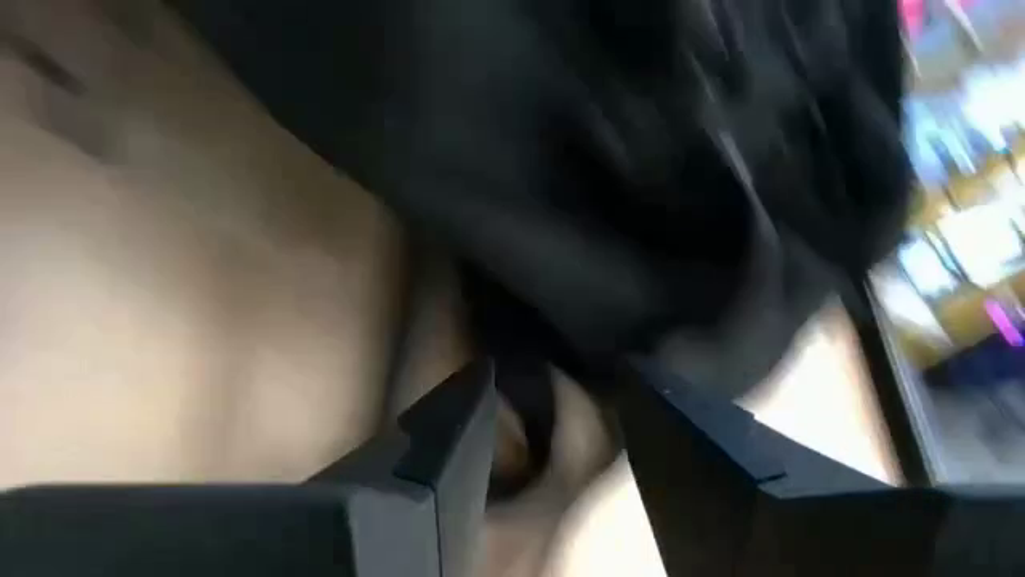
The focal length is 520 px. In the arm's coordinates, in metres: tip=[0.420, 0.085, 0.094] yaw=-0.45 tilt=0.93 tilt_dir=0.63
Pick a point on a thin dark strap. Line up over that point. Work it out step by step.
Thin dark strap: at (526, 412)
Spot straight below the gripper: (384, 443)
Gap right in the image ~ 0.062 m
Gap up in the image ~ 0.017 m
Image right, in the arm's axes = (cos(yaw), sin(yaw)) = (cos(-0.45), sin(-0.45)) = (0.900, -0.435)
Image up, in the arm's axes = (-sin(yaw), cos(yaw)) = (0.435, 0.900)
Move = gap right * image right + gap up * image up = 0.062 * (0.900, -0.435) + 0.017 * (0.435, 0.900) = (0.063, -0.012) m
Target = tip + move = (0.420, 0.085) + (0.063, -0.012) = (0.483, 0.073) m
Length of the move = sqrt(0.063**2 + (-0.012)**2) = 0.064 m
Lined up to begin with (within 0.02 m)? 0.064 >= 0.02, so no
